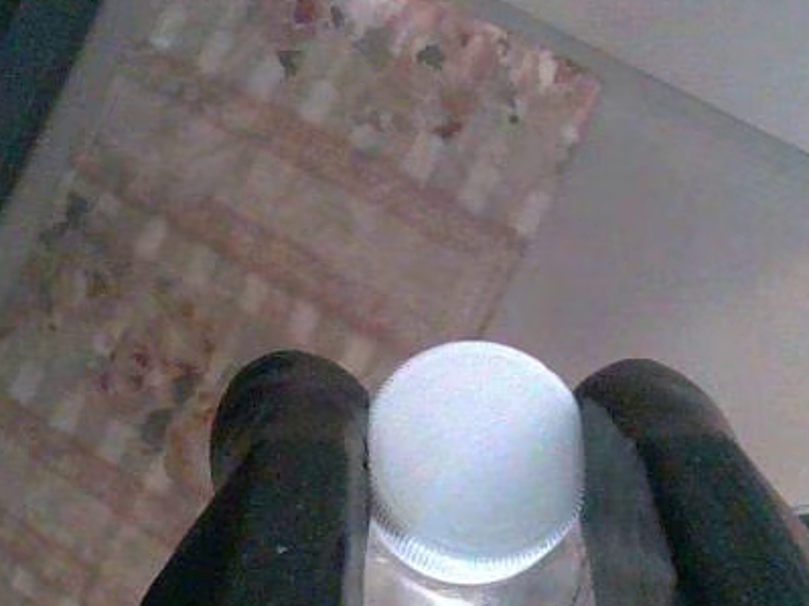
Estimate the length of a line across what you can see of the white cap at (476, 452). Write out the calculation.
Physical span ≈ 2.9 cm
Endpoints: (476, 343), (476, 582)
Span in the image = 582 - 343 = 239 px
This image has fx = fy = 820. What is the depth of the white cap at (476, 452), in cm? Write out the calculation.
Distance from the camera = focal length * physical span / span in the image = 820 * 2.9 / 239 = 9.9 cm
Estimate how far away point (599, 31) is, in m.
0.613
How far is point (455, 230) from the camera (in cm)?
67.7
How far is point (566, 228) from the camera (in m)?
0.657
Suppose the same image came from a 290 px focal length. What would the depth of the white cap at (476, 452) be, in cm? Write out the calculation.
Distance from the camera = focal length * physical span / span in the image = 290 * 2.9 / 239 = 3.5 cm
